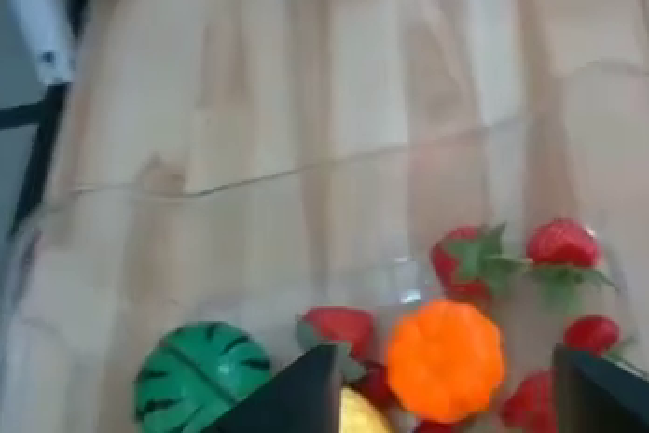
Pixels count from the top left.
[request] Were the strawberry at (595,333) dragged directly toward the gripper, would it drift left or right in this view?
[reply] left
[request] For a grab at the centre of this view, which way would the grab be too far relative to the strawberry at (595,333), right or left?
[reply] left
